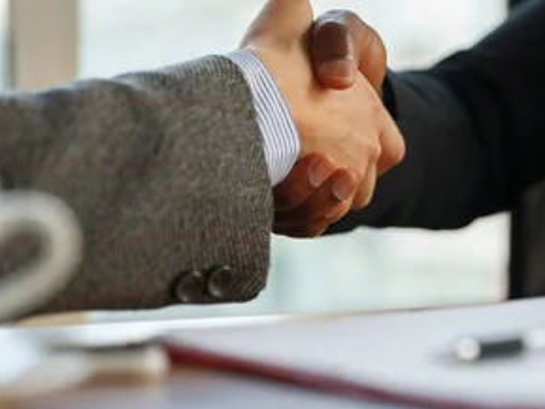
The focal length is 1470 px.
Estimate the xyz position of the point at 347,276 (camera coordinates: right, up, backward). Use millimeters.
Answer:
(114, -108, -2225)

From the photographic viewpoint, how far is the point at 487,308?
67 cm

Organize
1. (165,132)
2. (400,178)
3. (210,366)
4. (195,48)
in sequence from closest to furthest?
(210,366) < (165,132) < (400,178) < (195,48)

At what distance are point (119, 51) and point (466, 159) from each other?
82cm

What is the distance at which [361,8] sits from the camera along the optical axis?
2182 millimetres

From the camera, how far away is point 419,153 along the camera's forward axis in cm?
125

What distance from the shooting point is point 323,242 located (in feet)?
7.29

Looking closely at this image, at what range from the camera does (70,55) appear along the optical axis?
1.92 m

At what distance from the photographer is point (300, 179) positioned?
3.19 ft

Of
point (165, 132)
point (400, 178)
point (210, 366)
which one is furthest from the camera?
point (400, 178)

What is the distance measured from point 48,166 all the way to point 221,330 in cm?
10

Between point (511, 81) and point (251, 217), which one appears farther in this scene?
point (511, 81)

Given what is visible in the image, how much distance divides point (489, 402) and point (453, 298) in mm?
1873

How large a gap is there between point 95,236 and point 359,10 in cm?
158

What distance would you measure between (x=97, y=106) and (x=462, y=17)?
169 centimetres

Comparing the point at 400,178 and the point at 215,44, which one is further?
the point at 215,44

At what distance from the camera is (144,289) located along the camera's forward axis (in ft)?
2.17

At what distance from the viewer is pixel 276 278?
2189 millimetres

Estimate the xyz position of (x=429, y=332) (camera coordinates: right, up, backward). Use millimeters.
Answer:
(62, -51, -585)

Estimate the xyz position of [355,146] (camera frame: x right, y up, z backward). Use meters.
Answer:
(0.06, 0.04, -1.03)

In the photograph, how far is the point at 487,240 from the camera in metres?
2.36

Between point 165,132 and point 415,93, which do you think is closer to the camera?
point 165,132

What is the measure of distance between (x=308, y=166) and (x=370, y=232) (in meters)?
1.28
